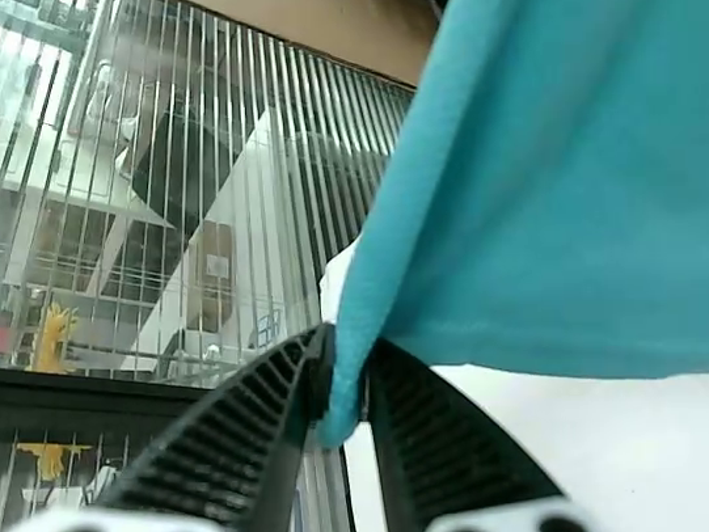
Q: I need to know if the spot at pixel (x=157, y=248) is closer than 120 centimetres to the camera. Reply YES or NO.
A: YES.
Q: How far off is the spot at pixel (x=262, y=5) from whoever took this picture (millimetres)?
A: 1212 millimetres.
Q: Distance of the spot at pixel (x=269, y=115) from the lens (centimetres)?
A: 107 centimetres.
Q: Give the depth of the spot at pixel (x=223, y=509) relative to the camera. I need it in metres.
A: 0.08 metres.
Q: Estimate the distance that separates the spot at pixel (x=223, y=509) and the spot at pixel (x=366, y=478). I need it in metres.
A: 0.56 metres.
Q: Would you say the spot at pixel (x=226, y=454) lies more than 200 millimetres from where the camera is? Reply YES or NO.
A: NO.
